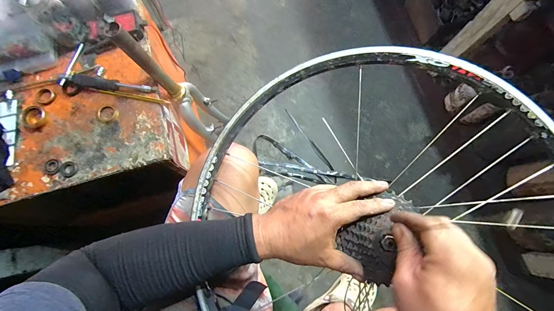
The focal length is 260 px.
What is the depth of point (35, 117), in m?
0.506
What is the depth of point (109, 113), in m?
0.525
